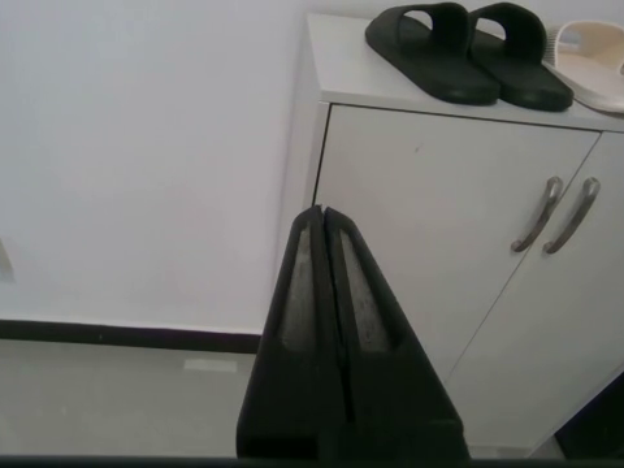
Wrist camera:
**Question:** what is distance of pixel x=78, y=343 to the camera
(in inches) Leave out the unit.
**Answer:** 30.3

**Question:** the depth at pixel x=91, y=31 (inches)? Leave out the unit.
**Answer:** 18.2

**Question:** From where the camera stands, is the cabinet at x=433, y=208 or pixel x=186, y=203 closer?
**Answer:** cabinet at x=433, y=208

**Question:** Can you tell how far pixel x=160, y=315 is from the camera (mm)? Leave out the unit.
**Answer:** 749

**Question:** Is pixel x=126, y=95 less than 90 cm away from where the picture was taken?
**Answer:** Yes

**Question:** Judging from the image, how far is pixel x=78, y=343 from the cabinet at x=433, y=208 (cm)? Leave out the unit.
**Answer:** 72.5

